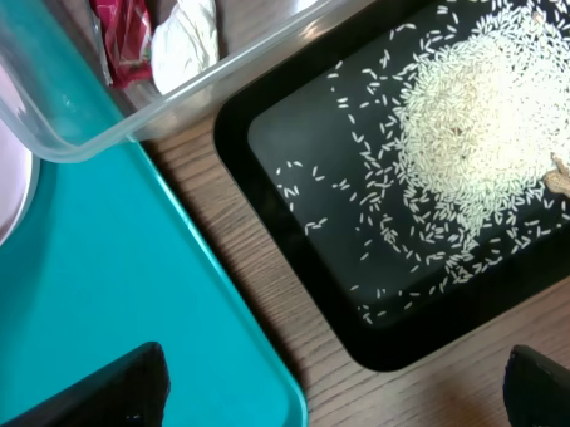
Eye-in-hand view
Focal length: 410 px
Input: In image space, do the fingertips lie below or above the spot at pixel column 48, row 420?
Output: The fingertips appear above the spot at pixel column 48, row 420 in the picture.
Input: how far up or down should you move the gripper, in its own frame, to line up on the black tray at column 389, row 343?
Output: It's 11.8 centimeters down in the gripper's frame.
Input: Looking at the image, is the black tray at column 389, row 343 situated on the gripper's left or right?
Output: Right for the black tray at column 389, row 343.
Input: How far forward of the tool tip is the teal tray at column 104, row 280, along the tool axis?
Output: Close to 16.0 centimeters.
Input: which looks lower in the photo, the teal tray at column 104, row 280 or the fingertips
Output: The fingertips are lower in the photo.
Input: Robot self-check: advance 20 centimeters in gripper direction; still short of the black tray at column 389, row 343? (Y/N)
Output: N
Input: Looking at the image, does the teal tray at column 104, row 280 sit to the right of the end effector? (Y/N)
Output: N
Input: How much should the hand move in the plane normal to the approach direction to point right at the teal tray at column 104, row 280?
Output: Move the gripper 15.7 centimeters left and 8.3 centimeters down.
